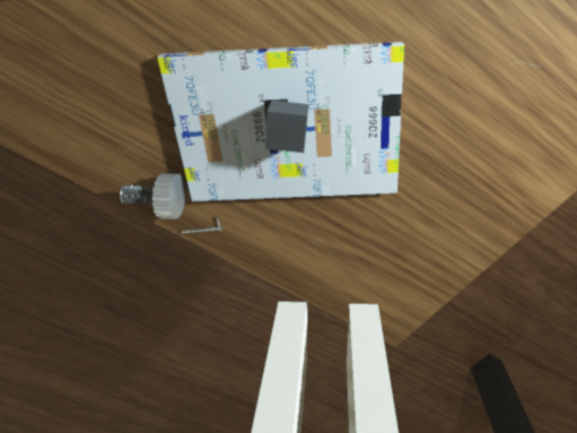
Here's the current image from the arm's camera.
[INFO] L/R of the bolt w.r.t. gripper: left
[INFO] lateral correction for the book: left
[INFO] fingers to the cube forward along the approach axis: 21.0 centimetres
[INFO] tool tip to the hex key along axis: 25.8 centimetres
